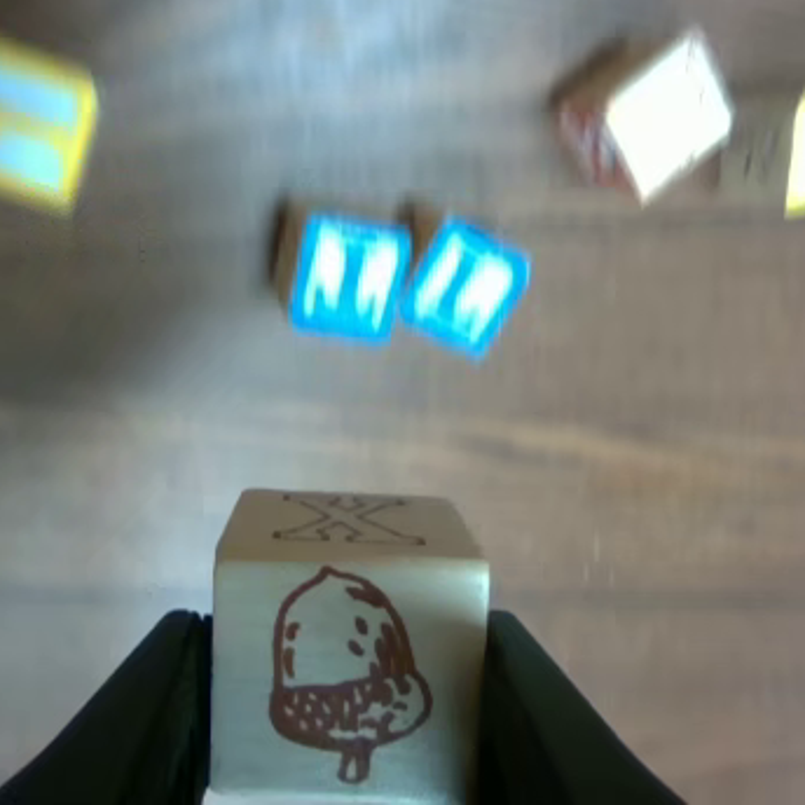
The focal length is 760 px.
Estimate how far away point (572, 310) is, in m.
0.258
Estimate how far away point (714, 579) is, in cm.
32.2
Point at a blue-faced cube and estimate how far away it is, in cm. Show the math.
Location: (345, 253)
Opposite edges: (330, 336), (350, 216)
Apparent span = sqrt((350 - 330)^2 + (336 - 216)^2) = 122 px
Actual span: about 3.3 cm
Distance from the camera = focal length * actual span / apparent span = 760 * 3.3 / 122 = 20.6 cm
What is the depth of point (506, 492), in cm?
28.3
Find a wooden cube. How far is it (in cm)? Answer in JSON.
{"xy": [647, 104], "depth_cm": 20.1}
